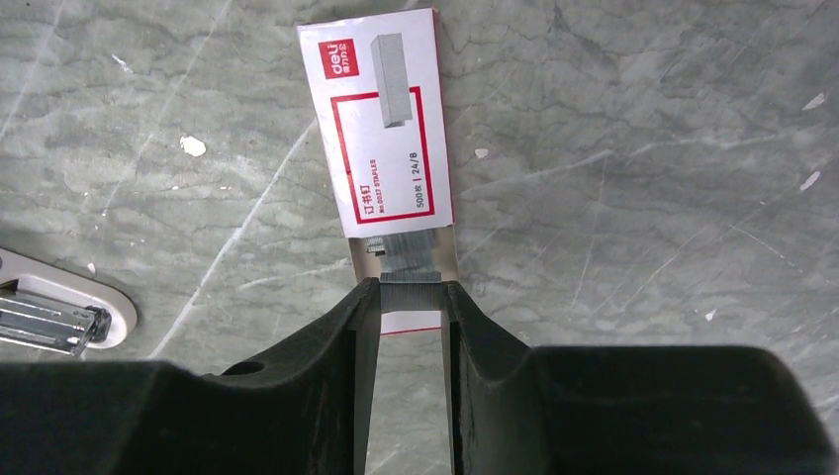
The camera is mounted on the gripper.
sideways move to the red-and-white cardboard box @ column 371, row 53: left: 10 millimeters
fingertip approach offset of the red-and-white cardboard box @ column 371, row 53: 35 millimeters
